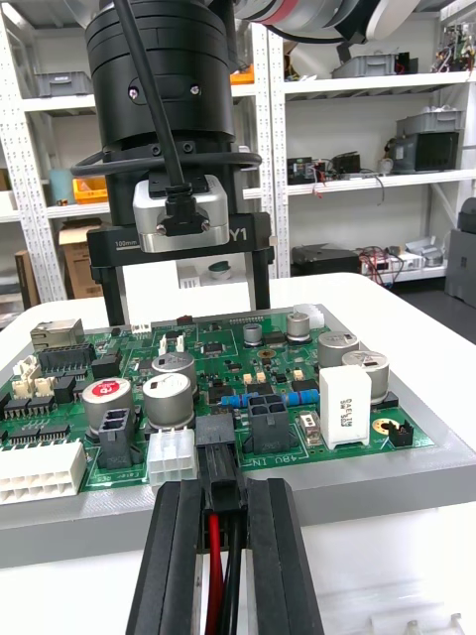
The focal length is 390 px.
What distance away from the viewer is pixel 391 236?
2988 mm

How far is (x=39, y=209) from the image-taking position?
2.257 meters

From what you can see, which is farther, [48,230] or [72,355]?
[48,230]

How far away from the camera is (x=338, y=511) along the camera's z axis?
120mm

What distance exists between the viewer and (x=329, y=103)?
8.880 ft

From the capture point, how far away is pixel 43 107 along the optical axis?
204.6cm

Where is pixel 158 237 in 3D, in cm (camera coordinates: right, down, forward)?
(-3.4, -3.5, 17.2)

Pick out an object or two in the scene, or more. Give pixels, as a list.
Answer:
- black socket (217, 432)

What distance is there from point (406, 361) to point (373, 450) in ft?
1.324

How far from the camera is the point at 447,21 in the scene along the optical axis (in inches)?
104.27

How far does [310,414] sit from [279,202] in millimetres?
2172

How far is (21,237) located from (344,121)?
93.57 inches

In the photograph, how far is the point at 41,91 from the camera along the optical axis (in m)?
2.029

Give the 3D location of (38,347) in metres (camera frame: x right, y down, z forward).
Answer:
(-0.117, 0.019, 0.230)

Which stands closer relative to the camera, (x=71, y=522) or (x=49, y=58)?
(x=71, y=522)

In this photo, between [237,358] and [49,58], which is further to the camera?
[49,58]

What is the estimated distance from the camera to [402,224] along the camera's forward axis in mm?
2975

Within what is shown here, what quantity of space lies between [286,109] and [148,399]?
2.935 metres
